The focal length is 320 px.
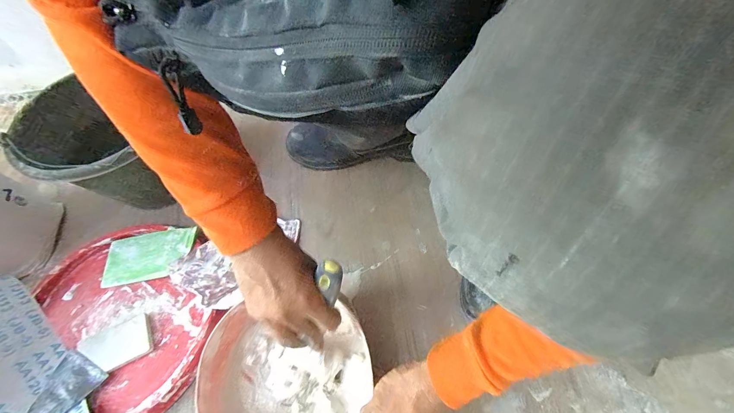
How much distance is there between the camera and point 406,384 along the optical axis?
1.010ft

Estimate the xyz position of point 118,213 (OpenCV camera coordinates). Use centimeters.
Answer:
(-47.2, 1.4, 59.7)

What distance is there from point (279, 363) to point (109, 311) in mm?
283

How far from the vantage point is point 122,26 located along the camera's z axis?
195 mm

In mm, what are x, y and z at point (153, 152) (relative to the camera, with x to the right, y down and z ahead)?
(-176, -44, 260)

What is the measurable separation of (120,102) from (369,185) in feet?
1.336

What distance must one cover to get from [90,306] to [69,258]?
0.097 m

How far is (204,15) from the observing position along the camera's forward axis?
17.3cm

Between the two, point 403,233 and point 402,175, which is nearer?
point 403,233

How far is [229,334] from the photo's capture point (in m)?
0.426

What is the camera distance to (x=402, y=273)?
1.620 feet

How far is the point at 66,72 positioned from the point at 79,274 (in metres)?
0.343

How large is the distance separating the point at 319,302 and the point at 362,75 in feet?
0.822

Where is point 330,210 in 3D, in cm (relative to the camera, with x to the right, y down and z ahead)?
(-6.4, 0.7, 56.1)

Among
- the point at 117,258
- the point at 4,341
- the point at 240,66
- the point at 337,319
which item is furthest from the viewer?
the point at 117,258

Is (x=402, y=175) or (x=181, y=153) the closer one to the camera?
(x=181, y=153)

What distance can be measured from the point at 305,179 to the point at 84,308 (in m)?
0.392

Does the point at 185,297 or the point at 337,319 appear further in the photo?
the point at 185,297

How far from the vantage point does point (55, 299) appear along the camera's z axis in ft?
1.586

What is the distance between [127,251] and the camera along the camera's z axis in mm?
522

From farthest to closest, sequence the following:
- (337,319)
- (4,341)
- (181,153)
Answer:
(4,341)
(337,319)
(181,153)

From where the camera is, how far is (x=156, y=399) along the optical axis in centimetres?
39.8

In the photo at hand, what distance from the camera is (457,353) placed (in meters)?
0.295
